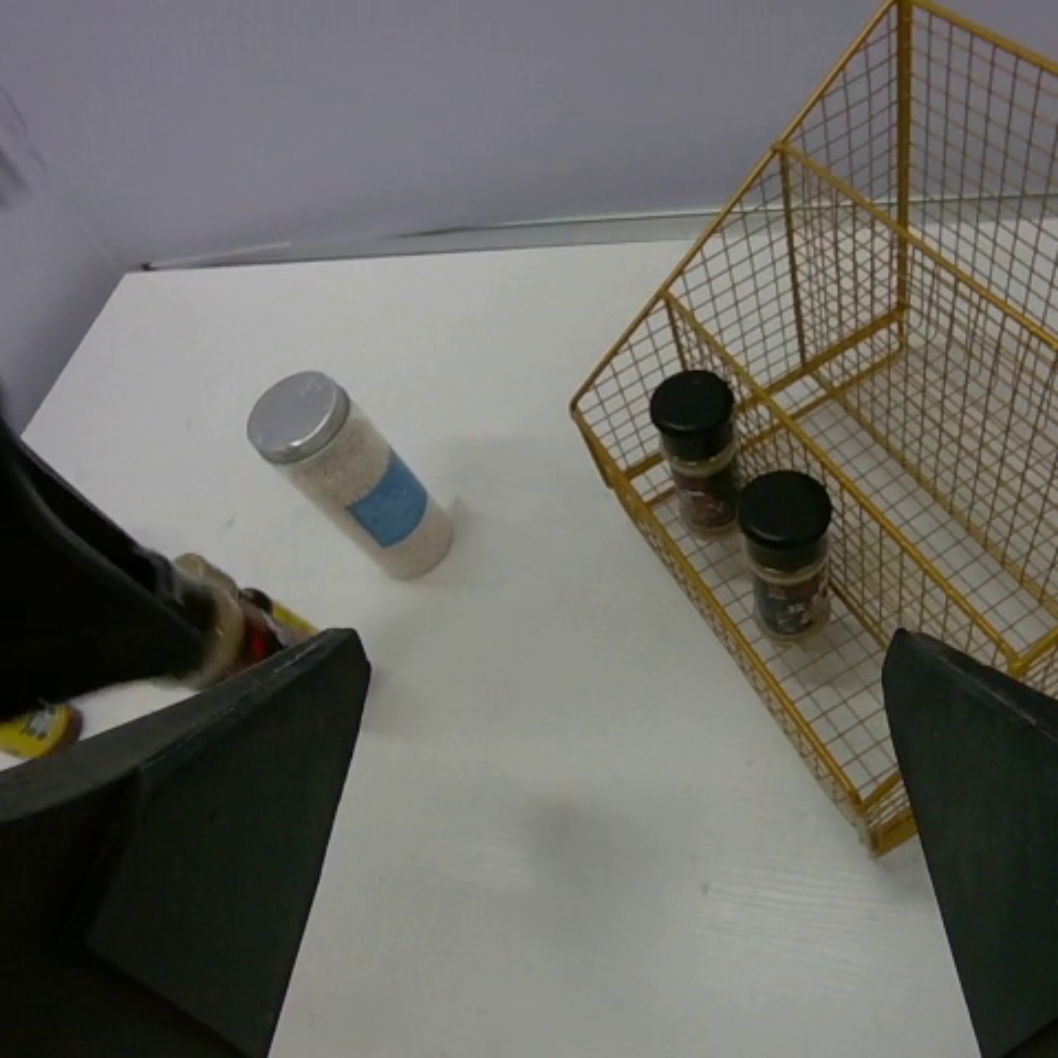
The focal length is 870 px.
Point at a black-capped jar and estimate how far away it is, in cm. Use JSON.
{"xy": [785, 505], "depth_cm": 37.3}
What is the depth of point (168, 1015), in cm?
8.8
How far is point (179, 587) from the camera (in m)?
0.310
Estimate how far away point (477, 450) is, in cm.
63.3
